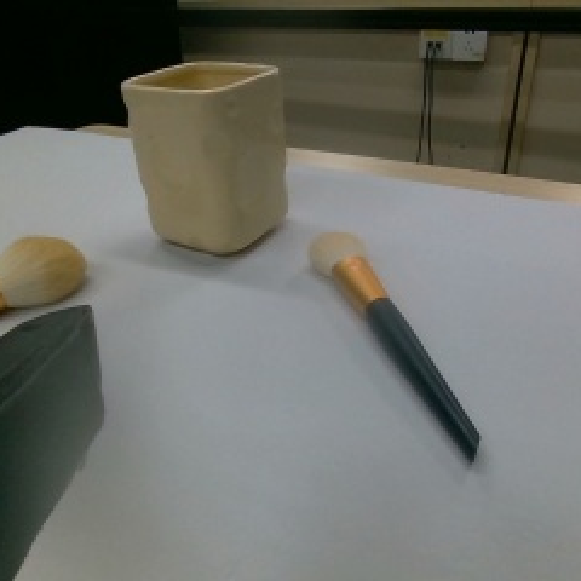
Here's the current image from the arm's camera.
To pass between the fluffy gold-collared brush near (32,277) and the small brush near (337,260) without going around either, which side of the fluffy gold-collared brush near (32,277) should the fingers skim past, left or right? right
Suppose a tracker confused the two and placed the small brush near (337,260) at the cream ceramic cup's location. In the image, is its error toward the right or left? left
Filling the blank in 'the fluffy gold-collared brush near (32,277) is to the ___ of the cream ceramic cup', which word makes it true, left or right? left
